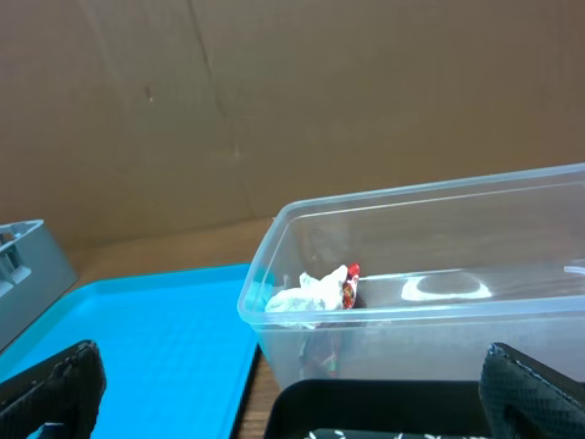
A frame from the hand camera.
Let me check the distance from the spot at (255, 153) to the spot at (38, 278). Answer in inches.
About 13.6 inches.
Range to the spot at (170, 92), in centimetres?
About 56.8 centimetres.
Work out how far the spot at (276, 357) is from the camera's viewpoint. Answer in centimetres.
About 28.0 centimetres.
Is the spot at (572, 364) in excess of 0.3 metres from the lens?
No.
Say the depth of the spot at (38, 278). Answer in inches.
About 20.7 inches.
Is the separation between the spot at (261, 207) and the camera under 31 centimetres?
No.
